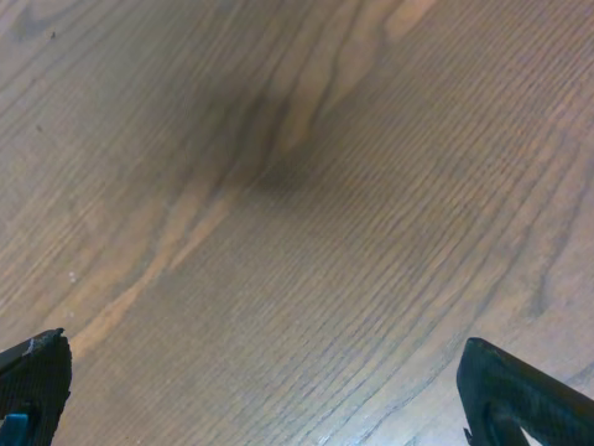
How far is the surface at (444, 413) away from the surface at (527, 51)?
A: 23 centimeters
B: 14 centimeters
A

Distance of the surface at (444, 413) from camera < 50 centimeters?
A: Yes
B: No
A

What is the distance between the camera and the surface at (411, 94)?
A: 28 centimeters
B: 156 centimeters
C: 49 centimeters
D: 88 centimeters
A

From the viewpoint of this shot, is the surface at (387, 333) under 39 centimeters away?
A: No
B: Yes
B

Along the viewing direction, how far away is the surface at (56, 195)?
A: 31 centimeters
B: 167 centimeters
C: 95 centimeters
D: 54 centimeters
A

Work out how far the surface at (454, 30) is from the camera's viewpoint.
A: 28 centimeters
B: 16 centimeters
A

